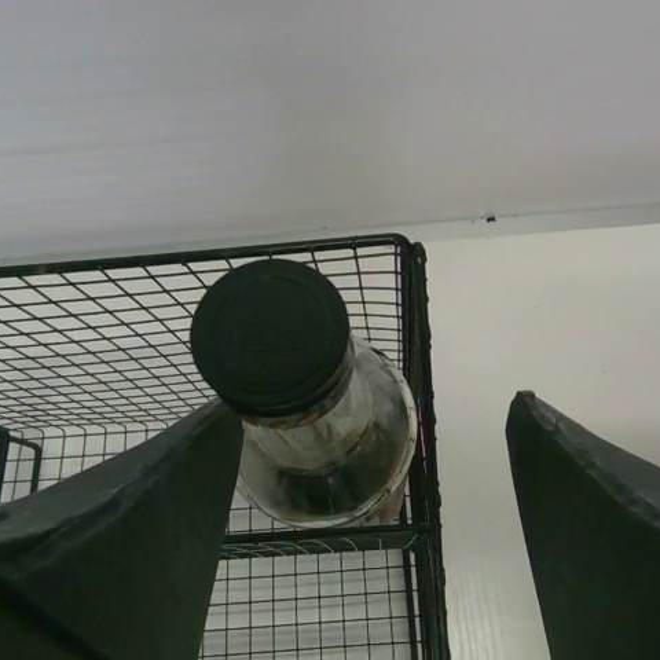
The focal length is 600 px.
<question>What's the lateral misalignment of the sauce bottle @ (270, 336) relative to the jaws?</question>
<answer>2.1 cm left</answer>
